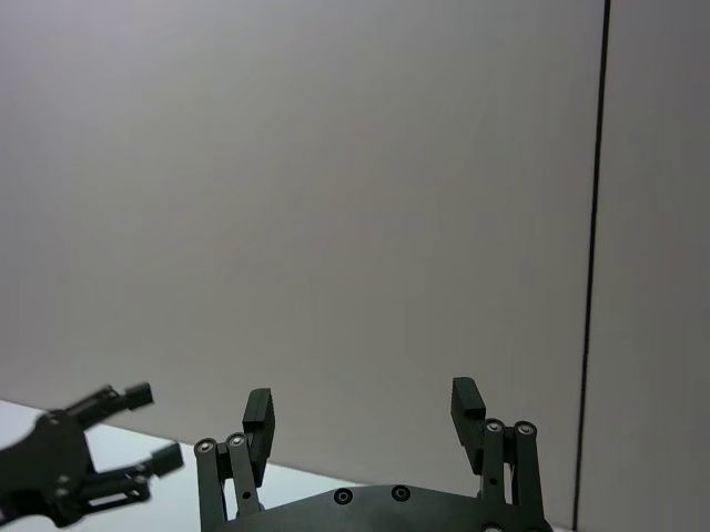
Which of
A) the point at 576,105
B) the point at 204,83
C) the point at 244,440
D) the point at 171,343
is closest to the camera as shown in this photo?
the point at 244,440

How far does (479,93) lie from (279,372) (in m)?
0.37

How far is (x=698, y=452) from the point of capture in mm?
360

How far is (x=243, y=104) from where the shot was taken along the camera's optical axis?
0.46m

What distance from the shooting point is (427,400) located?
44.8 cm

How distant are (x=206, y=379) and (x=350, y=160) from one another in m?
0.34

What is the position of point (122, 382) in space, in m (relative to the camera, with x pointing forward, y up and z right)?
(0.625, -0.168, -0.330)

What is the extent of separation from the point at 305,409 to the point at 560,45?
44.0cm

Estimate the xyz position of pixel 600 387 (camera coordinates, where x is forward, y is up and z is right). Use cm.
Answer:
(38.0, -10.6, 21.8)

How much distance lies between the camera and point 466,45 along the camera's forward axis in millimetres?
365

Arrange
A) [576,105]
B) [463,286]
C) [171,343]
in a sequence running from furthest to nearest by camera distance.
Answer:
[171,343]
[463,286]
[576,105]

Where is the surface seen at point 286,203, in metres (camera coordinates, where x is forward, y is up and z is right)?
(0.463, 0.067, -0.069)

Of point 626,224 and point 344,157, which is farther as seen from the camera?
point 344,157

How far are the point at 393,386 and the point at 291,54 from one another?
350 mm

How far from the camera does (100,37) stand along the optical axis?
1.666 feet

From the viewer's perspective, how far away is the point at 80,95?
21.31 inches

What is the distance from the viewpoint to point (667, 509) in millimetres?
378

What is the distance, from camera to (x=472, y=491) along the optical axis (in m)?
0.45

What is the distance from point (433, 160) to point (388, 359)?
20.6cm

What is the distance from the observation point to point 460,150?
385 millimetres

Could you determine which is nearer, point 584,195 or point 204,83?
point 584,195

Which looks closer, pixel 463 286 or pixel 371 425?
pixel 463 286

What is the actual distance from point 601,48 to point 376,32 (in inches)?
7.23
